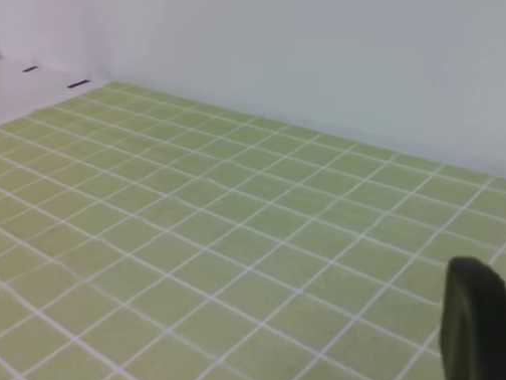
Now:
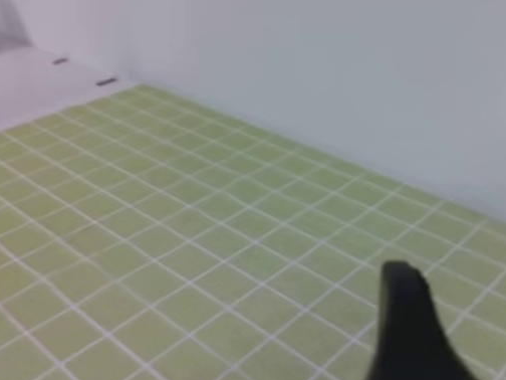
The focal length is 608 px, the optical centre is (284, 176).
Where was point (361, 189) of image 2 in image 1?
[354, 161]
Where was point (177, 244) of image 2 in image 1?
[153, 236]
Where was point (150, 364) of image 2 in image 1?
[123, 366]
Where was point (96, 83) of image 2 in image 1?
[67, 86]
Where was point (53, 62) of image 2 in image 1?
[23, 71]
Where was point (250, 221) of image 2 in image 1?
[233, 205]
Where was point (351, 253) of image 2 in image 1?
[347, 227]
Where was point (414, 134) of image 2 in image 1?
[405, 95]
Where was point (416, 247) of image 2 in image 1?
[418, 214]
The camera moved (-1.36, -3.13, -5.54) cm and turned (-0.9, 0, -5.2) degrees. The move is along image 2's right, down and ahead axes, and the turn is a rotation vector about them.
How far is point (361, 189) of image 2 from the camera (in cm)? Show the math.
In image 1: (354, 161)
Lens distortion: small
Without the rotation = (354, 161) rotated by (0.9, 0, 5.2) degrees = (356, 158)
Parallax in y = 158 - 189 = -31 px
Pixels from centre = 158 - 176 = -18 px
Depth = (focal length * move down - pixels from centre * move ahead) / parallax = (608 * (-3.13) - (-18) * (-5.54)) / (-31) = (-1903.04 - 99.72) / (-31) = -2002.76 / (-31) = 64.6 cm
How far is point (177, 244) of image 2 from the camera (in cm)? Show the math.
In image 1: (153, 236)
Lens distortion: small
Without the rotation = (153, 236) rotated by (0.9, 0, 5.2) degrees = (149, 214)
Parallax in y = 214 - 244 = -30 px
Pixels from centre = 214 - 176 = 38 px
Depth = (focal length * move down - pixels from centre * move ahead) / parallax = (608 * (-3.13) - 38 * (-5.54)) / (-30) = (-1903.04 - (-210.52)) / (-30) = -1692.52 / (-30) = 56.4 cm
